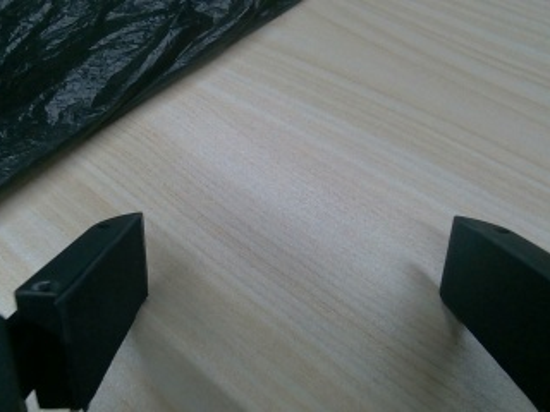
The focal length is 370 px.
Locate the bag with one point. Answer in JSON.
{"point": [40, 84]}
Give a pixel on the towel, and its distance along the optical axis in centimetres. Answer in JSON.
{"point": null, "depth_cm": null}
